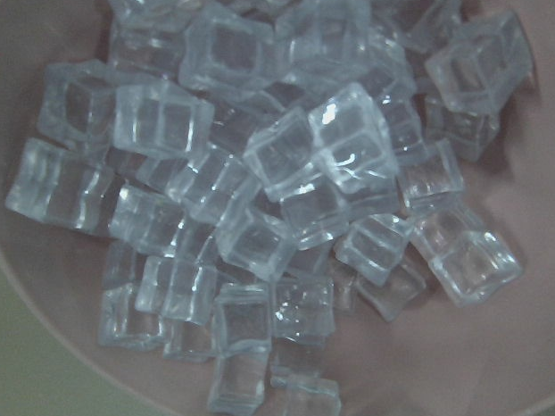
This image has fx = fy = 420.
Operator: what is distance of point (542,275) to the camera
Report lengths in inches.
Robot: 6.0 inches
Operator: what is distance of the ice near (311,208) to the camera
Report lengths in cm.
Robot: 15.3 centimetres
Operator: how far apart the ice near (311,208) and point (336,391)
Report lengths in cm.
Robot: 8.5 centimetres
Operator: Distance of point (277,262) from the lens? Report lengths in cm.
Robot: 15.7 centimetres
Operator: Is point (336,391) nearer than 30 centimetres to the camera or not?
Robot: Yep
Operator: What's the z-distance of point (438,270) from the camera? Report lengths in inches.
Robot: 6.6 inches
